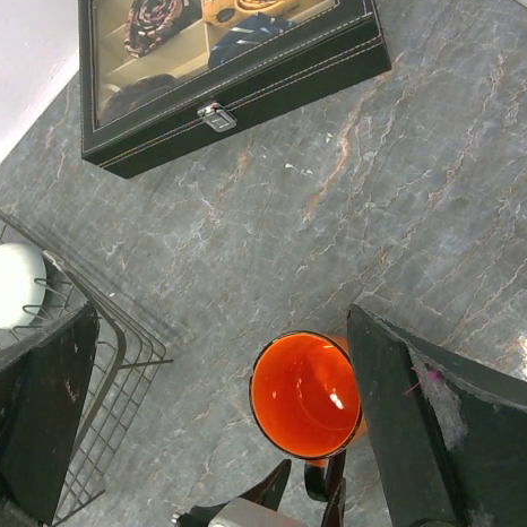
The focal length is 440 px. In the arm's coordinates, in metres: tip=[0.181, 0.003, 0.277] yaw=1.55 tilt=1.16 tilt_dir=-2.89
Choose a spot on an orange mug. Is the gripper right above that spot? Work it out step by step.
Orange mug: at (304, 391)
Spot straight below the gripper: (393, 339)
Gap right in the picture ≈ -0.078 m
Gap up in the picture ≈ -0.044 m
Picture right, in the arm's axes = (cos(yaw), sin(yaw)) = (cos(1.55), sin(1.55)) = (0.021, 1.000)
Picture up, in the arm's axes = (-sin(yaw), cos(yaw)) = (-1.000, 0.021)
Move = gap right * picture right + gap up * picture up = -0.078 * (0.021, 1.000) + (-0.044) * (-1.000, 0.021) = (0.042, -0.079) m
New position = tip + move = (0.181, 0.003) + (0.042, -0.079) = (0.223, -0.076) m
Distance to move = sqrt(0.042^2 + (-0.079)^2) = 0.089 m
Lined up (within 0.02 m)? 0.089 >= 0.02, so no
